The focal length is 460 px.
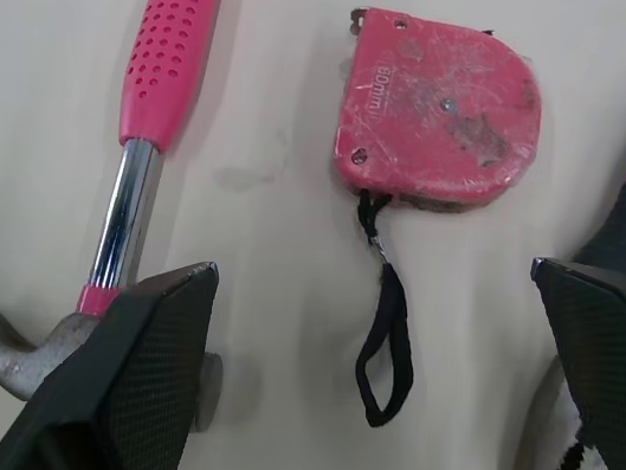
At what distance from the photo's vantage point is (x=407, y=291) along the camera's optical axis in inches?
5.16

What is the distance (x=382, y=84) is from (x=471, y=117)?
0.028m

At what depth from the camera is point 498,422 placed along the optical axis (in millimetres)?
120

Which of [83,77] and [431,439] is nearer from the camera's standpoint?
[431,439]

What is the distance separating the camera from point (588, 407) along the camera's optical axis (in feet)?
0.265

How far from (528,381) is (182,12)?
0.154m

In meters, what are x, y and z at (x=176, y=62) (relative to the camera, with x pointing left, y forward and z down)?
(0.043, 0.149, -0.055)

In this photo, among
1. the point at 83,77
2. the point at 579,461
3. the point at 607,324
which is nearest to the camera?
the point at 607,324

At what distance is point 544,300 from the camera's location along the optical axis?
9.5cm

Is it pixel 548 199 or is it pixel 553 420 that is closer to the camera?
pixel 553 420

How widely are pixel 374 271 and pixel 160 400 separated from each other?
75mm

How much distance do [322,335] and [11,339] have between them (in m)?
0.081

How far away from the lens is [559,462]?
109 millimetres

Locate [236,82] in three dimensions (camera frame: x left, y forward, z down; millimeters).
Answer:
(25, 154, -50)

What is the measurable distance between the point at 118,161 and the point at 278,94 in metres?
0.055

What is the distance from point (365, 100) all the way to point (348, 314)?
0.201ft

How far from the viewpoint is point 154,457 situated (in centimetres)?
7.0

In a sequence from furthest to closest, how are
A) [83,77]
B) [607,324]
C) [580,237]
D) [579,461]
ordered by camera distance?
[83,77] > [580,237] > [579,461] > [607,324]

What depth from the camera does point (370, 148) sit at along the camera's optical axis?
130 mm

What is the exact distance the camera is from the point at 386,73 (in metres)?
0.136

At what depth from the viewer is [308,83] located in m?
0.153

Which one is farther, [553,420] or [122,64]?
[122,64]

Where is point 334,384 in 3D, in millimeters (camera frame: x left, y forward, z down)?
(-6, 123, 39)
